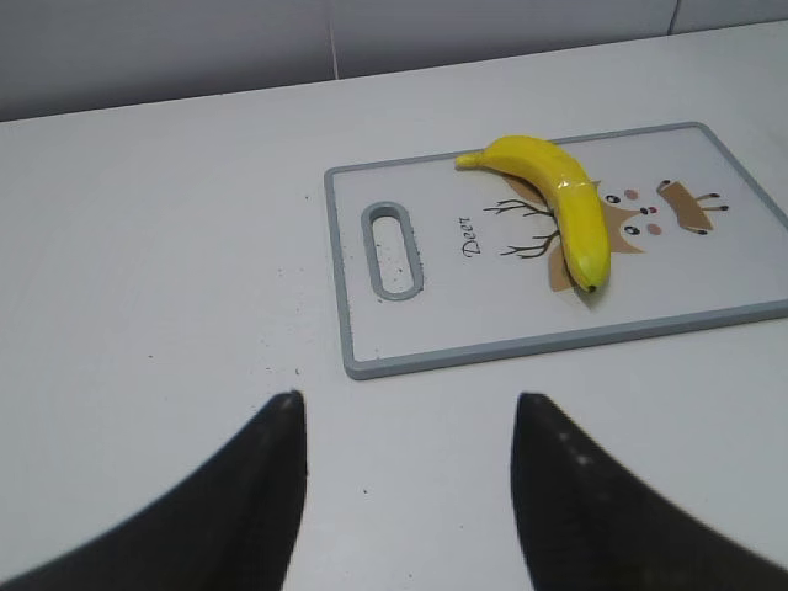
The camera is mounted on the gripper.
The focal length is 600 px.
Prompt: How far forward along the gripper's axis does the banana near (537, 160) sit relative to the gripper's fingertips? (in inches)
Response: Approximately 16 inches

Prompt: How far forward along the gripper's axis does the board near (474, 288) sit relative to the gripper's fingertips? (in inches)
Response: Approximately 13 inches

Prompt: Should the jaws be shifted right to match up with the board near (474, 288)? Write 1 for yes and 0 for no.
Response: 1

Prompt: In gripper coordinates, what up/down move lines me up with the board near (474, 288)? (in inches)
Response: 4 inches down

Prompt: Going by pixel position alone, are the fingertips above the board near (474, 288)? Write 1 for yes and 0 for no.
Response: 0

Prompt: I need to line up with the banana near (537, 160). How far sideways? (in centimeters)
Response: 11 centimeters right

